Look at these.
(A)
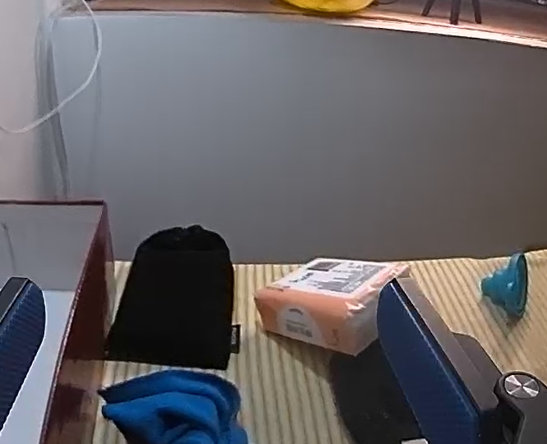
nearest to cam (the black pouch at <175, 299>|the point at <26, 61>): the black pouch at <175, 299>
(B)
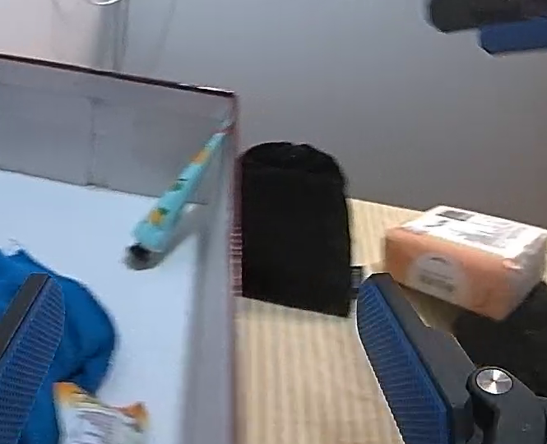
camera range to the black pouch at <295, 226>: 38cm
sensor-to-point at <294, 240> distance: 37cm
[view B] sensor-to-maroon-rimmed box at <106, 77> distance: 33cm
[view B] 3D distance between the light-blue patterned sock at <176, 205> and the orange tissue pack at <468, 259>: 20cm
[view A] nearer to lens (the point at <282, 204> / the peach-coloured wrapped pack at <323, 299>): the peach-coloured wrapped pack at <323, 299>
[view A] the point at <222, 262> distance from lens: 48cm
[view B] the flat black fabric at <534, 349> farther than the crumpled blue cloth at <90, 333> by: 6cm
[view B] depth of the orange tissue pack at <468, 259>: 33cm
